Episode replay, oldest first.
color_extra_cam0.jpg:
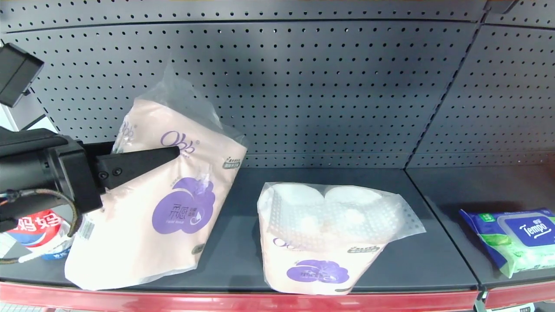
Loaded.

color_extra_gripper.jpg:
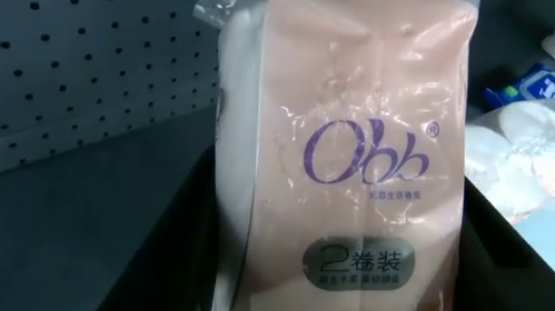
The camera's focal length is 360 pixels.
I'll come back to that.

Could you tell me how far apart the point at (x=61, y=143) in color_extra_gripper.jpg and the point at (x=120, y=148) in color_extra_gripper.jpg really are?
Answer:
About 0.055 m
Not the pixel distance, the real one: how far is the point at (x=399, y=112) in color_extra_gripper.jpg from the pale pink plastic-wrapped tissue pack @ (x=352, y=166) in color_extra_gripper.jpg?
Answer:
About 0.017 m
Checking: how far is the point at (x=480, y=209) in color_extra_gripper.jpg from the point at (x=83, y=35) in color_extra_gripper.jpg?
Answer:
About 0.314 m
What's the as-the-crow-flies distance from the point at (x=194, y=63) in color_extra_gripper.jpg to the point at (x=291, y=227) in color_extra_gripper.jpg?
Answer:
About 0.332 m
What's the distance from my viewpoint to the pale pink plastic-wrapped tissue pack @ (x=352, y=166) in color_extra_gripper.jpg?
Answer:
About 0.085 m
